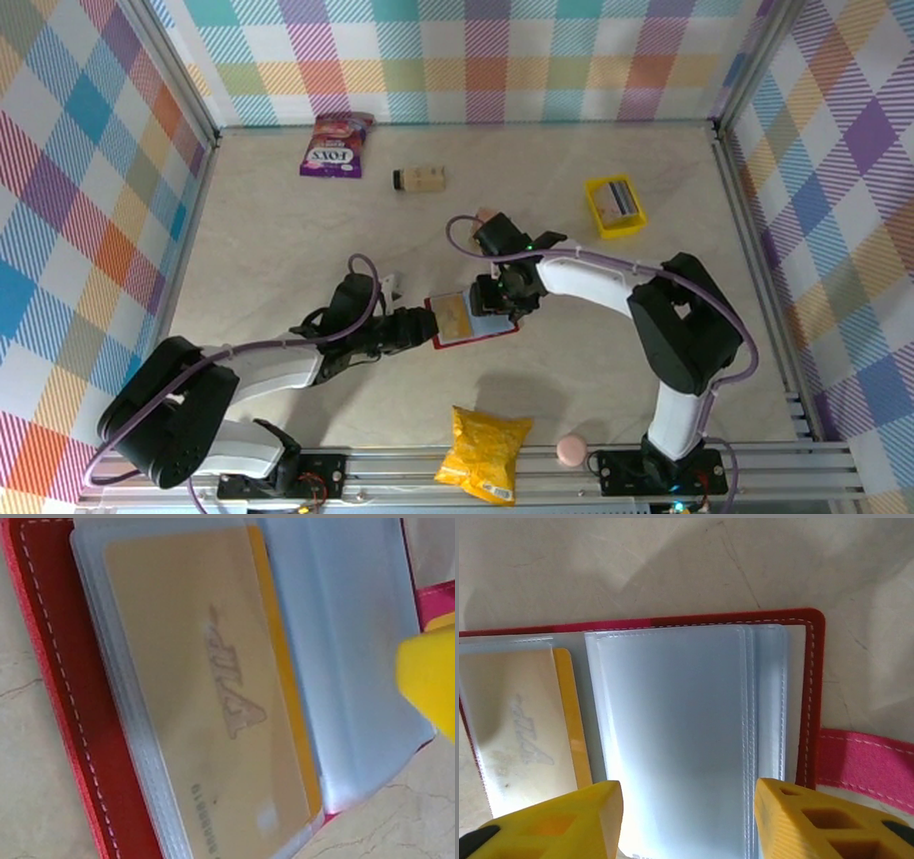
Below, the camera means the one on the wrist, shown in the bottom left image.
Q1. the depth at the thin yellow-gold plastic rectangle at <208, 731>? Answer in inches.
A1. 5.0 in

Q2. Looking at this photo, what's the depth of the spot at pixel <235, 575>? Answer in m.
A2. 0.135 m

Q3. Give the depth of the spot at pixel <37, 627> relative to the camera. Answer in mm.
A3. 104 mm

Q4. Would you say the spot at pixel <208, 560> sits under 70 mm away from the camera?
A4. No

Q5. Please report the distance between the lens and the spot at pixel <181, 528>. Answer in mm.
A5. 124 mm

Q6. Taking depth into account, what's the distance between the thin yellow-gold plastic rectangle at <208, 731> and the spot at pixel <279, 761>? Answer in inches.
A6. 1.1 in

